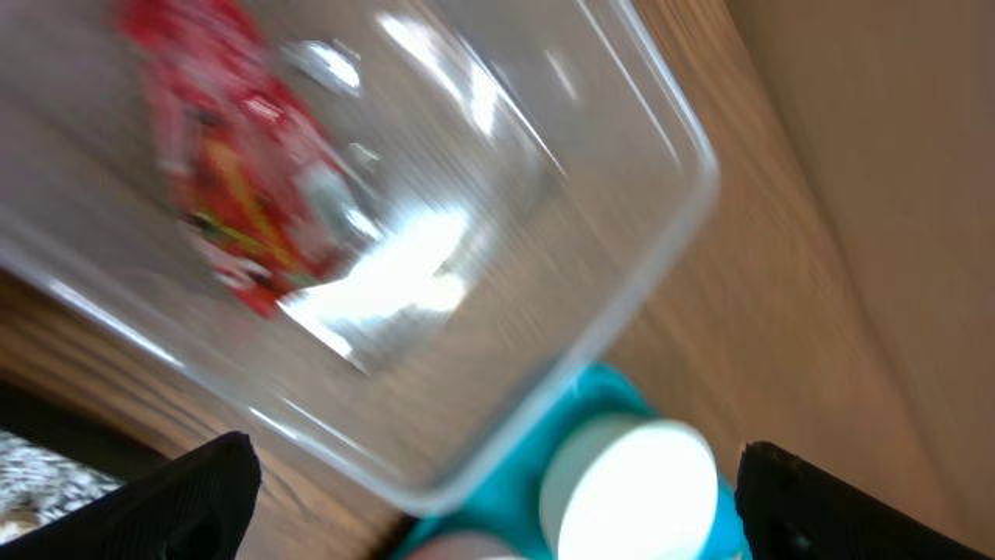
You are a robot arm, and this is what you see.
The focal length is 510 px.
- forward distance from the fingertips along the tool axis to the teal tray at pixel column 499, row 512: 14.8 centimetres
